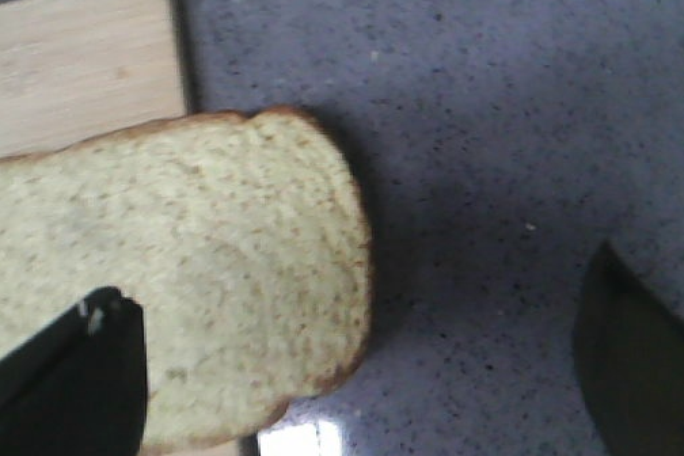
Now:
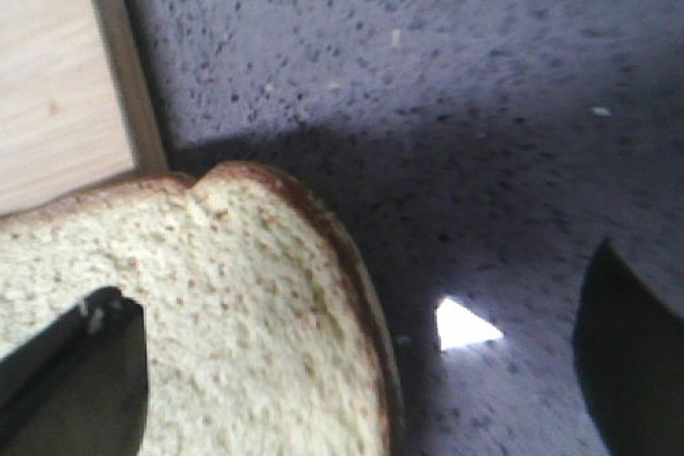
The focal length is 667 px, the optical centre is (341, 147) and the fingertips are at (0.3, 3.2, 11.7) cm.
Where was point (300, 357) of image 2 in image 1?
[318, 230]
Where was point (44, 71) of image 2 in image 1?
[116, 46]
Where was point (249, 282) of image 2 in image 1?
[285, 182]
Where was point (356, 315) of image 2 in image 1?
[358, 202]
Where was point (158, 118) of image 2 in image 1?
[192, 95]
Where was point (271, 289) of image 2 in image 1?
[301, 186]
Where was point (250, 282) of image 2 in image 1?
[286, 182]
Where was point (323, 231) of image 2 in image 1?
[341, 149]
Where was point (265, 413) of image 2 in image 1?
[290, 269]
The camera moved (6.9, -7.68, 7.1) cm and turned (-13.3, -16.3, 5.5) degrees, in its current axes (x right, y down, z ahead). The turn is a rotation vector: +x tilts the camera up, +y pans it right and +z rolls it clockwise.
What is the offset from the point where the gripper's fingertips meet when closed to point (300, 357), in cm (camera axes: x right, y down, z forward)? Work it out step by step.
Same point in image 1: (318, 230)
Lens distortion: small
Corrected for the turn = (318, 230) rotated by (13.3, 16.3, -5.5) degrees = (513, 66)
Disparity in y = 66 - 357 = -291 px
Pixels from centre = 66 - 147 = -81 px
Depth = (focal length · move down - pixels from centre · move ahead) / disparity = (667 · (-7.68) - (-81) · 7.1) / (-291) = (-5122.56 - (-575.1)) / (-291) = -4547.46 / (-291) = 15.6 cm
Right of the camera = (x - centre x) · depth / focal length = (300 - 341) · 15.6 / 667 = -1.0 cm
Down from the camera = (y - centre y) · depth / focal length = (357 - 147) · 15.6 / 667 = 4.9 cm
Offset = (right, down, depth) - fingertips = (-1.0, 4.9, 15.6) - (0.3, 3.2, 11.7) = (-1.3, 1.7, 3.9) cm
If I closed now, would that point be between the fingertips? no
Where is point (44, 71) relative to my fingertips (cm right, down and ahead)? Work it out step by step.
Same point in image 1: (116, 46)
Lens distortion: small
Corrected for the turn = (116, 46) rotated by (13.3, 16.3, -5.5) degrees = (291, -98)
Disparity in x = 291 - 44 = 247 px
Pixels from centre = 291 - 341 = -50 px
Depth = (focal length · move right - pixels from centre · move ahead) / disparity = (667 · 6.9 - (-50) · 7.1) / 247 = (4602.3 - (-355)) / 247 = 4957.3 / 247 = 20.1 cm
Right of the camera = (x - centre x) · depth / focal length = (44 - 341) · 20.1 / 667 = -9.0 cm
Down from the camera = (y - centre y) · depth / focal length = (71 - 147) · 20.1 / 667 = -2.3 cm
Offset = (right, down, depth) - fingertips = (-9.0, -2.3, 20.1) - (0.3, 3.2, 11.7) = (-9.3, -5.5, 8.4) cm
If I closed now, would that point be between the fingertips? no
